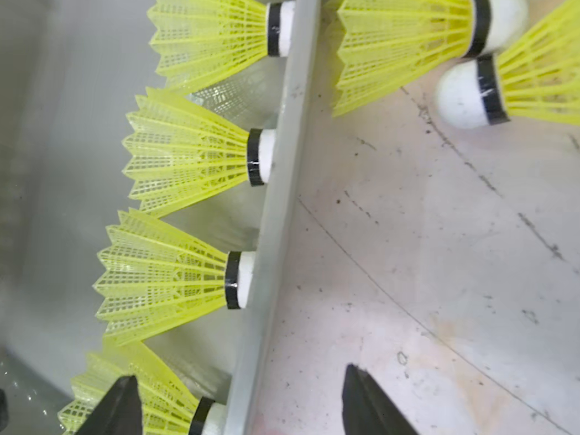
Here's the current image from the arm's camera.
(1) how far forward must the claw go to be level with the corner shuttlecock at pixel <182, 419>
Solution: 0.046 m ahead.
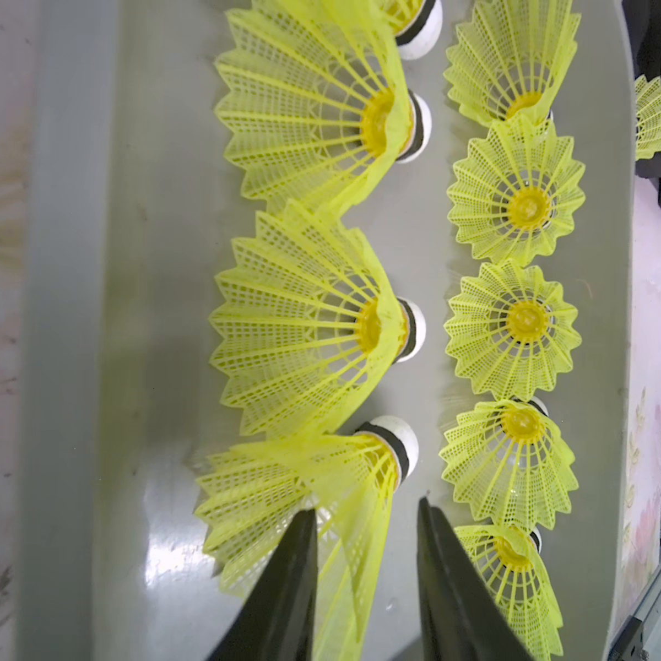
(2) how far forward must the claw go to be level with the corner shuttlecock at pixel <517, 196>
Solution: 0.154 m ahead.
